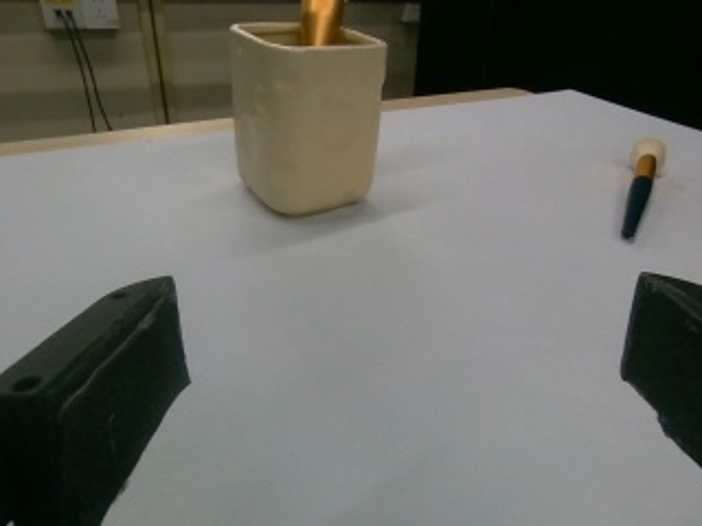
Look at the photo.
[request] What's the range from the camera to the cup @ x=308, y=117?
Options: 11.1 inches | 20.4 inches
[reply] 11.1 inches
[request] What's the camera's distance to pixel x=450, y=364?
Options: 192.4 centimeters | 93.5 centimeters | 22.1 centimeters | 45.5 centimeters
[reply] 22.1 centimeters
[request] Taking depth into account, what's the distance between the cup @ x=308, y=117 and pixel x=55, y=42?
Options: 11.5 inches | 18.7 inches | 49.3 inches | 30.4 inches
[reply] 49.3 inches
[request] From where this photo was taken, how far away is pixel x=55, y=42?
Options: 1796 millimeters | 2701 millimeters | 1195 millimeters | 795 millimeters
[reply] 1195 millimeters
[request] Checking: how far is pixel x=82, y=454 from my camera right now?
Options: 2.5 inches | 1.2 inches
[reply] 2.5 inches
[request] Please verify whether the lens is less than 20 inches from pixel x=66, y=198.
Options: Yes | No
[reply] Yes
